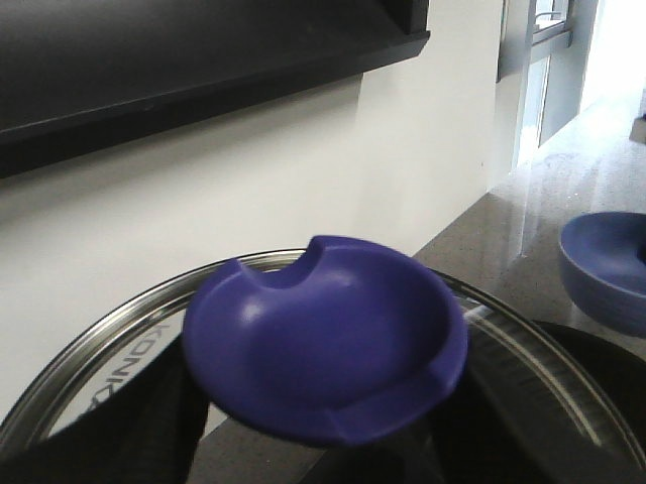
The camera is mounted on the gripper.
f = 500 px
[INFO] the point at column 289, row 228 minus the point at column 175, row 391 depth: 387 millimeters
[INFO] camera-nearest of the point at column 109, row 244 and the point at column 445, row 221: The point at column 109, row 244
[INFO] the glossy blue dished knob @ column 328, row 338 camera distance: 116 millimeters
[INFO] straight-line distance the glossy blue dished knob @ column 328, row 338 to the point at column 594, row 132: 1265 millimeters
